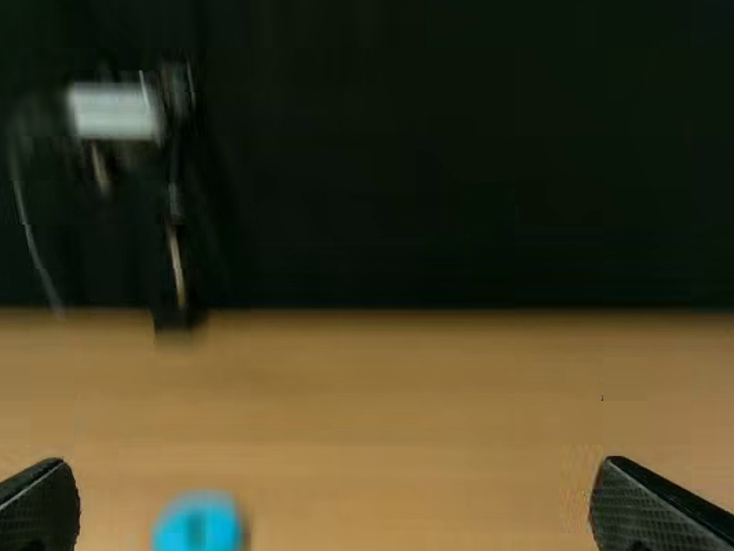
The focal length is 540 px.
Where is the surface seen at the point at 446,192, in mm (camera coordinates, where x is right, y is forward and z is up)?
(101, 698, 106)

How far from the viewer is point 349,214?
2.336ft

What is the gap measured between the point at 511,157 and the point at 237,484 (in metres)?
0.494

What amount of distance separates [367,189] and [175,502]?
0.436m

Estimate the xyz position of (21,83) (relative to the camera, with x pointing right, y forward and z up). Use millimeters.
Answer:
(-429, 638, 240)

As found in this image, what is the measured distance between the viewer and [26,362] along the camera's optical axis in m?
0.600

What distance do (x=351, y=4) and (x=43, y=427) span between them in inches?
22.07

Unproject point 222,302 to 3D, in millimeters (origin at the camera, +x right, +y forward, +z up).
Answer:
(-210, 765, -39)

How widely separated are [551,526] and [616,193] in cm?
44.6

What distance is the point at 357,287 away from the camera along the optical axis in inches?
29.59

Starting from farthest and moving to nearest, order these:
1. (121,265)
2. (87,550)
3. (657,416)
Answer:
1. (121,265)
2. (657,416)
3. (87,550)

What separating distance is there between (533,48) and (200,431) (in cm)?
55.4

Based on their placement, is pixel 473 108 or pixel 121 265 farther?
pixel 121 265

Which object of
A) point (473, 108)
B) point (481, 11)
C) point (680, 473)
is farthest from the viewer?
point (473, 108)

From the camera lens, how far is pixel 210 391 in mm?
556

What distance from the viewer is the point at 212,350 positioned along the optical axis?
0.628 m

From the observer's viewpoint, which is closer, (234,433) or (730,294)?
(234,433)

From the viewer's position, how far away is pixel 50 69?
63.3cm

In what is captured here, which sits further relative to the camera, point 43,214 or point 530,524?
point 43,214

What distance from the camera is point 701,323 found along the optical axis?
736 mm

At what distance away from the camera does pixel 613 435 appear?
504 millimetres

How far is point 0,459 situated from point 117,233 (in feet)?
1.097

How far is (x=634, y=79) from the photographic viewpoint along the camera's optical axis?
0.642m
